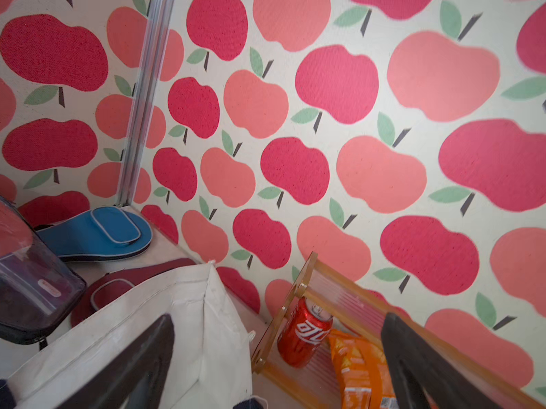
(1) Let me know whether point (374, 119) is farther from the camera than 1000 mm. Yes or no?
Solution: No.
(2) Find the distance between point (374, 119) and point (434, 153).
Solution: Roughly 135 mm.
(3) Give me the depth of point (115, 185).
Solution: Roughly 810 mm.
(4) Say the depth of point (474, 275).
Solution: Roughly 461 mm.
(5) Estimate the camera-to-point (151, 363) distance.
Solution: Roughly 82 mm.
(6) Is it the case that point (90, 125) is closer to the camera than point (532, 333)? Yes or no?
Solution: No.
